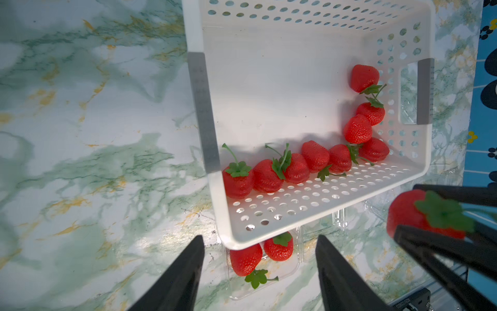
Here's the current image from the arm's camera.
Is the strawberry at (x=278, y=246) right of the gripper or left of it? The strawberry at (x=278, y=246)? right.
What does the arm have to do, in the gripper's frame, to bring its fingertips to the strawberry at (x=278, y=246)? Go 29 millimeters to the right, 122 millimeters down and 84 millimeters forward.
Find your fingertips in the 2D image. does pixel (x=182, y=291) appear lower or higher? Pixel (x=182, y=291) is lower in the 2D image.
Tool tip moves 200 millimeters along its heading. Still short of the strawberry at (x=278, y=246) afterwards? nope
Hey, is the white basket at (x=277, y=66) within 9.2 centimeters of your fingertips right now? nope
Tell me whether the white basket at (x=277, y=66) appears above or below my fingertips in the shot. The white basket at (x=277, y=66) appears above the fingertips in the shot.
